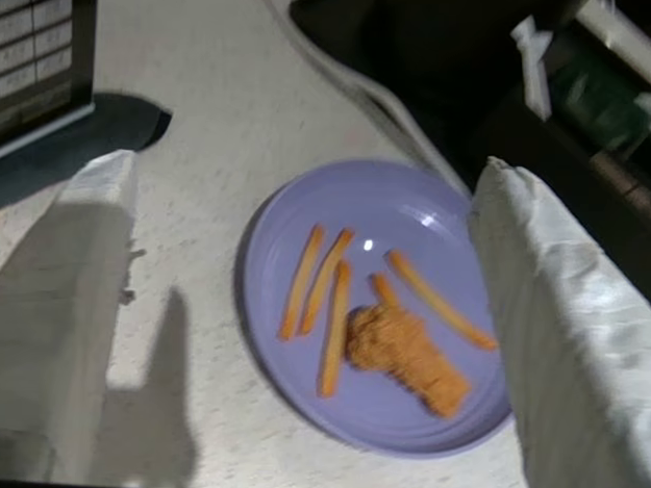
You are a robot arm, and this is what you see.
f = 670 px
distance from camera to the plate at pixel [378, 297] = 16.1 inches
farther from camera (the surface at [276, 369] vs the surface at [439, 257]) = the surface at [439, 257]
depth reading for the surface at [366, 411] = 15.0 inches
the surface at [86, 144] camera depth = 15.2 inches
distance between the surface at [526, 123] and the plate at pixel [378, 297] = 5.3 inches
